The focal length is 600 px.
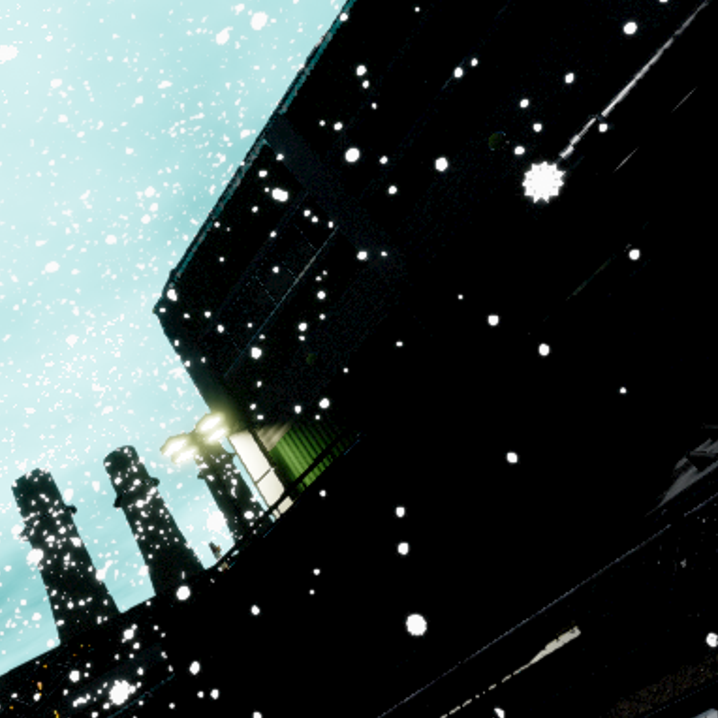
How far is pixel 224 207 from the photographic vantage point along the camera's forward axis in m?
19.5

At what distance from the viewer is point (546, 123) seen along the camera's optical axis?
13.3 m

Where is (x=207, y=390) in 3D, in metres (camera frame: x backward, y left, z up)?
(-20.68, 5.22, -0.90)

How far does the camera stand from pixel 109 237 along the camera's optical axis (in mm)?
8357

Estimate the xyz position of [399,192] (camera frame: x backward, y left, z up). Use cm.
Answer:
(-1570, -106, 454)

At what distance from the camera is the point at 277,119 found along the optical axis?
17472mm

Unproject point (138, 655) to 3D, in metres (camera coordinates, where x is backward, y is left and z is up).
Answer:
(-38.26, 13.24, -17.07)

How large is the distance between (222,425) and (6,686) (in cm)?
2335

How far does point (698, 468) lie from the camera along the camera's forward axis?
8.53m

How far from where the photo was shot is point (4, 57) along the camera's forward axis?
154 inches

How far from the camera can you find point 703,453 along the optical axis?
8.61 meters

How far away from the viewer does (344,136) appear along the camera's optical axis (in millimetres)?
16416

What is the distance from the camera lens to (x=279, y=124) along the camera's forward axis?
1746cm
